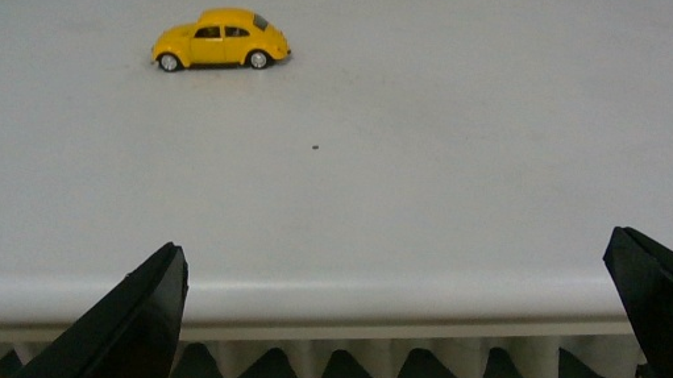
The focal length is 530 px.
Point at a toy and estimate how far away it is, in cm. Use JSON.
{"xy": [228, 36], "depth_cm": 47.9}
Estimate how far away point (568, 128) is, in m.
0.422
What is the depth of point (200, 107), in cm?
46.2
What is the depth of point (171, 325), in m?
0.092
